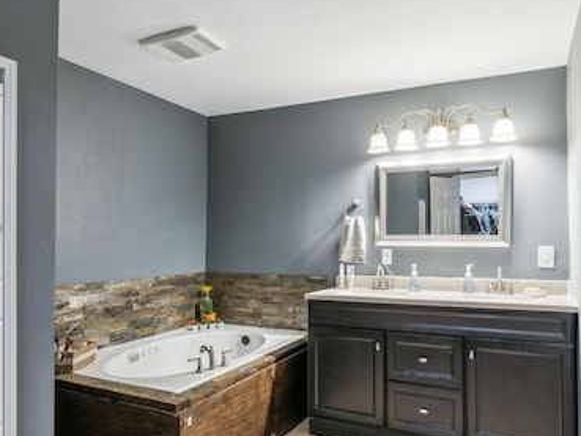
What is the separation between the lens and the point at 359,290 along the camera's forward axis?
318 cm

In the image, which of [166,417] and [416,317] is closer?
[166,417]

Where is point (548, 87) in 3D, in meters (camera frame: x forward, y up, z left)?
(2.93, 0.84, -1.69)

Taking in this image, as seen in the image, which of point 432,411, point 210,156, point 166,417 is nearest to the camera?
point 166,417

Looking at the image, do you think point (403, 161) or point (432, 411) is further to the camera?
point (403, 161)

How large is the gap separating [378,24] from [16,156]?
6.18 feet

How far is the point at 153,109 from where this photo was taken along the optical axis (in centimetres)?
368

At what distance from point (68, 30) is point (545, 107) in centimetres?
291

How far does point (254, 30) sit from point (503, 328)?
2122mm

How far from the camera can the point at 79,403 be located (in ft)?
7.42

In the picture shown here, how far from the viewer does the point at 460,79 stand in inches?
125

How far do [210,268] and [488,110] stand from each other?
2609 millimetres

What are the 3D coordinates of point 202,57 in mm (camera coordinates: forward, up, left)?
(2937, 983, 540)

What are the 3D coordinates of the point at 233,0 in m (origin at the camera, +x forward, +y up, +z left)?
(2.27, 1.02, 0.26)

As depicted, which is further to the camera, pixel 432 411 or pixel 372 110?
pixel 372 110

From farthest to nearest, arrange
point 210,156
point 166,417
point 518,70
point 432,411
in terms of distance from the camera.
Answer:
point 210,156, point 518,70, point 432,411, point 166,417

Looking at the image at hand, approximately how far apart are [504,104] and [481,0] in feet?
3.38

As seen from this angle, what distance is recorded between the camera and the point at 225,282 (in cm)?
398

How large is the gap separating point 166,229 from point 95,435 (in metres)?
1.81

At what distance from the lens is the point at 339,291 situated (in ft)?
10.0

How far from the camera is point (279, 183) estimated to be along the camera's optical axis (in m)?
3.84

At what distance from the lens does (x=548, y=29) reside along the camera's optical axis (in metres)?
2.46

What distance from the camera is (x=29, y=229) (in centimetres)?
135
